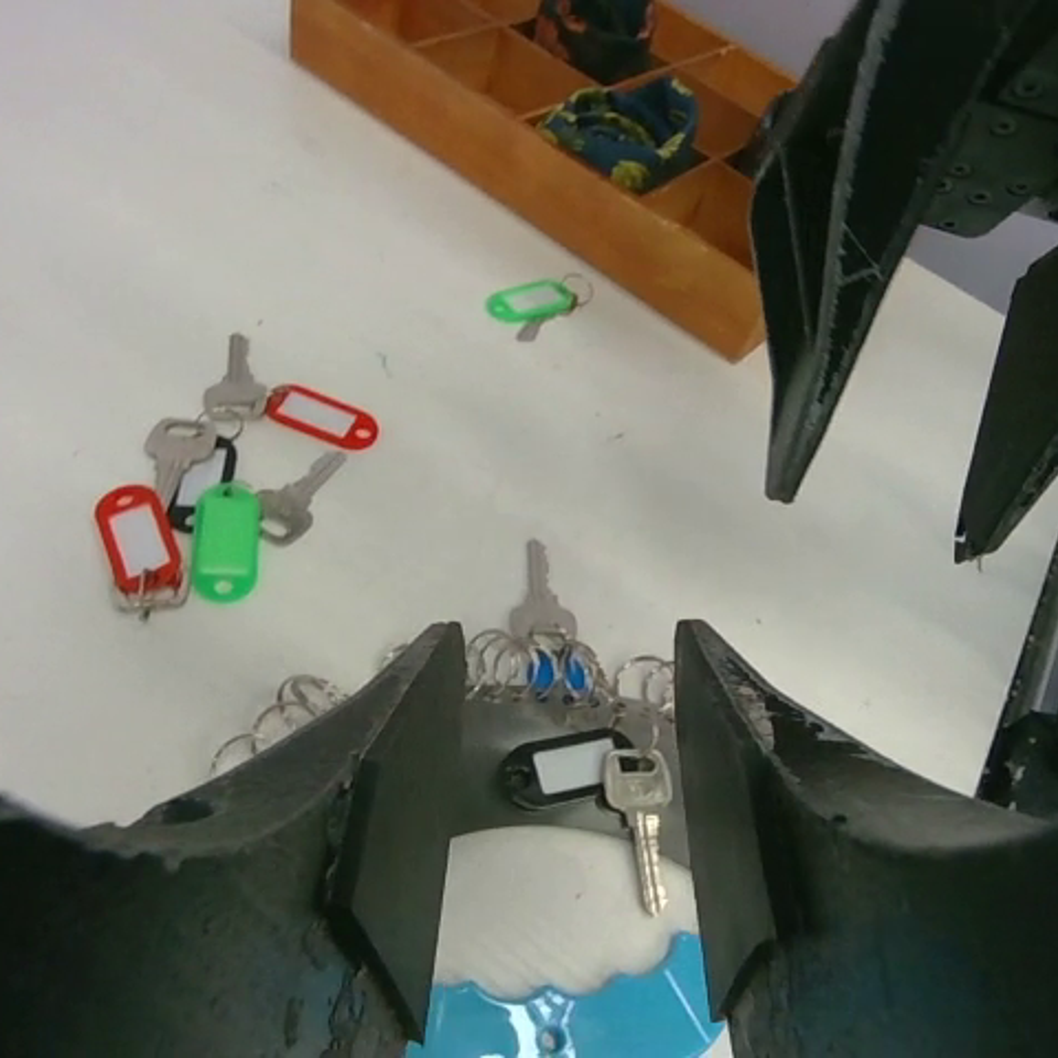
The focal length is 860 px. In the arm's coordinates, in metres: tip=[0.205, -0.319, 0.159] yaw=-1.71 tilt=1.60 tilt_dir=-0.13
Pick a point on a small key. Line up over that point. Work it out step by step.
Small key: pixel (638, 783)
Where the gripper would land: (447, 908)
Offset right in the image ≈ 0.060 m
Offset up in the image ≈ 0.045 m
Image right, in the arm's axes = (cos(yaw), sin(yaw)) = (cos(-1.71), sin(-1.71)) = (-0.139, -0.990)
Image up, in the arm's axes = (-sin(yaw), cos(yaw)) = (0.990, -0.139)
Move = offset right × image right + offset up × image up = 0.060 × (-0.139, -0.990) + 0.045 × (0.990, -0.139) = (0.036, -0.066) m
New position = tip + move = (0.205, -0.319) + (0.036, -0.066) = (0.241, -0.385) m
Distance to move = √(0.036² + (-0.066)²) = 0.075 m
Lined up before the move (within 0.02 m)? 0.075 ≥ 0.02, so no
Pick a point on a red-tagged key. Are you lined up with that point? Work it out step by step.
Red-tagged key: pixel (318, 417)
Where the gripper would land: (447, 908)
Offset right in the image ≈ -0.073 m
Offset up in the image ≈ 0.190 m
Image right, in the arm's axes = (cos(yaw), sin(yaw)) = (cos(-1.71), sin(-1.71)) = (-0.139, -0.990)
Image up, in the arm's axes = (-sin(yaw), cos(yaw)) = (0.990, -0.139)
Move = offset right × image right + offset up × image up = -0.073 × (-0.139, -0.990) + 0.190 × (0.990, -0.139) = (0.198, 0.046) m
New position = tip + move = (0.205, -0.319) + (0.198, 0.046) = (0.403, -0.273) m
Distance to move = √(0.198² + 0.046²) = 0.203 m
Lined up (within 0.02 m)? 0.203 ≥ 0.02, so no
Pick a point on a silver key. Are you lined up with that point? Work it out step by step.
Silver key: pixel (538, 616)
Where the gripper would land: (447, 908)
Offset right in the image ≈ 0.024 m
Offset up in the image ≈ 0.108 m
Image right, in the arm's axes = (cos(yaw), sin(yaw)) = (cos(-1.71), sin(-1.71)) = (-0.139, -0.990)
Image up, in the arm's axes = (-sin(yaw), cos(yaw)) = (0.990, -0.139)
Move = offset right × image right + offset up × image up = 0.024 × (-0.139, -0.990) + 0.108 × (0.990, -0.139) = (0.104, -0.039) m
New position = tip + move = (0.205, -0.319) + (0.104, -0.039) = (0.309, -0.358) m
Distance to move = √(0.104² + (-0.039)²) = 0.111 m
Lined up (within 0.02 m)? 0.111 ≥ 0.02, so no
